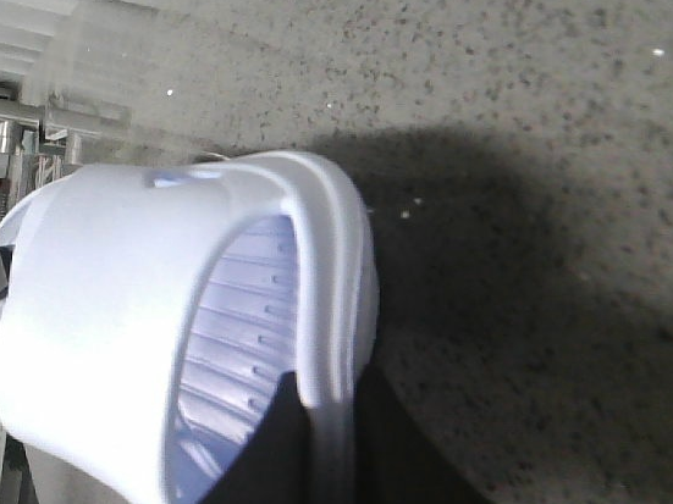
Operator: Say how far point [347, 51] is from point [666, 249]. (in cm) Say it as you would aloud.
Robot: fifteen centimetres
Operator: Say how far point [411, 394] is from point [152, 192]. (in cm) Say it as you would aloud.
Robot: nine centimetres
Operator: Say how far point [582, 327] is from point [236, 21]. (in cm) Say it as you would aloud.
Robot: twenty-seven centimetres
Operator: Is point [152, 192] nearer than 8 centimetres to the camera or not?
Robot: no
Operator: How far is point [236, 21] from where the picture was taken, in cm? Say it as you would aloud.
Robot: thirty-three centimetres
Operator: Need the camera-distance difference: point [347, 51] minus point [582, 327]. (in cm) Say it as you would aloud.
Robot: nine centimetres
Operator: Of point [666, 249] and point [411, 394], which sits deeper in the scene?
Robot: point [411, 394]
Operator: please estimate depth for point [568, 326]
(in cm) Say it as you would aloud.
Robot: fourteen centimetres
